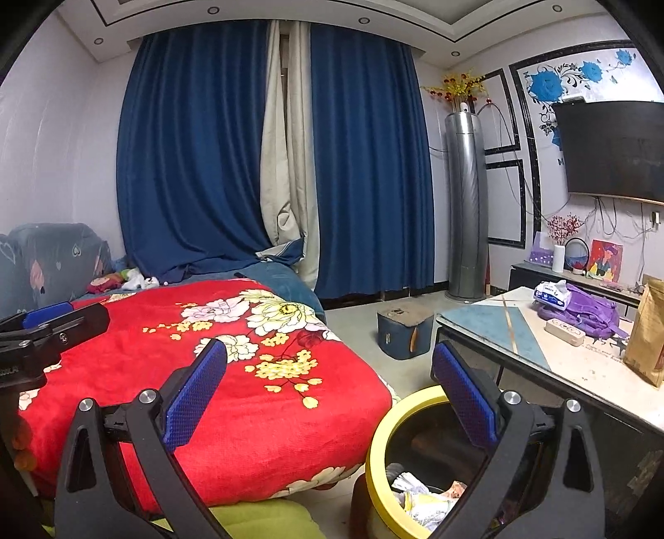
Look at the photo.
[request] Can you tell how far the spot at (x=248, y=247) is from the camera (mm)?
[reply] Approximately 1790 millimeters.
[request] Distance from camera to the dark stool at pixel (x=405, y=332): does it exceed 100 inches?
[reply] No
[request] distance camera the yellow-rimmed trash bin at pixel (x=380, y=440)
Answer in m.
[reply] That's 0.238 meters.
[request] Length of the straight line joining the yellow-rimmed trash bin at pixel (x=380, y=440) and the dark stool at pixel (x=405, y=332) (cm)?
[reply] ~109.6 centimeters
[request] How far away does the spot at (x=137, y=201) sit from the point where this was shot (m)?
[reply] It's roughly 1.343 meters from the lens.
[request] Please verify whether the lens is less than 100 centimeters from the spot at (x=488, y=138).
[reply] No
